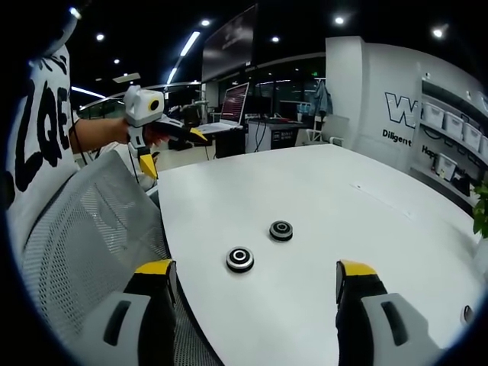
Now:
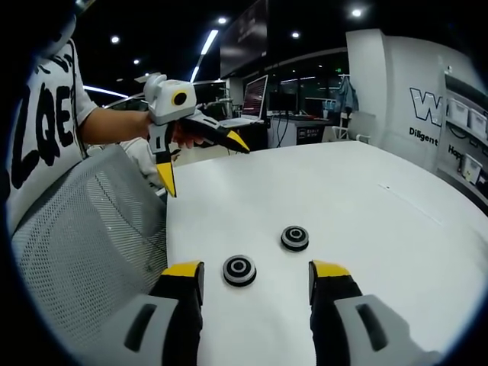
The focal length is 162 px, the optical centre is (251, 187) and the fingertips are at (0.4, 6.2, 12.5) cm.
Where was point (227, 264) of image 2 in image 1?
[230, 254]
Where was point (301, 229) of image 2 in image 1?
[286, 223]
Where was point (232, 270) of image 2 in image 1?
[234, 258]
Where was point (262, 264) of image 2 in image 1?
[257, 254]
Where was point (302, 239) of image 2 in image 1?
[287, 231]
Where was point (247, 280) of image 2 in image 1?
[247, 266]
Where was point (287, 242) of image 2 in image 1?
[275, 234]
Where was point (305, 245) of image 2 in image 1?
[290, 236]
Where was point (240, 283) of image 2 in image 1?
[241, 269]
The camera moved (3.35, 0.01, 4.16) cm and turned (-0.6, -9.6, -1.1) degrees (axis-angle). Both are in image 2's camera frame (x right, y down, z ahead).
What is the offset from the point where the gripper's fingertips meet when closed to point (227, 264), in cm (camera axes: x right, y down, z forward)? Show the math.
Match in image 1: (230, 254)
Lens distortion: small
With the camera's turn undone = (230, 254) rotated by (0.6, 9.6, 1.1) degrees = (256, 251)
Shift in x = 256 - 227 = 29 px
Pixels from centre = 256 - 251 = 5 px
Depth = (focal length * move right - pixels from centre * move ahead) / shift = (162 * 3.35 - 5 * 4.16) / 29 = (542.7 - 20.8) / 29 = 521.9 / 29 = 18.0 cm
Right of the camera ~ -2.9 cm
Down from the camera ~ 9.5 cm
From the fingertips = (right, down, depth) - fingertips = (-2.9, 9.5, 18.0) - (0.4, 6.2, 12.5) = (-3.3, 3.3, 5.5) cm
Between the fingers? no
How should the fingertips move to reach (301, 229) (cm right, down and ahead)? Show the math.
Match in image 1: (286, 223)
Lens distortion: too large to triangulate
Estimated depth ~ 23.8 cm
Right of the camera ~ 7.8 cm
Down from the camera ~ 6.6 cm
From the fingertips = (right, down, depth) - fingertips = (7.8, 6.6, 23.8) - (0.4, 6.2, 12.5) = (7.4, 0.4, 11.3) cm
Between the fingers? no
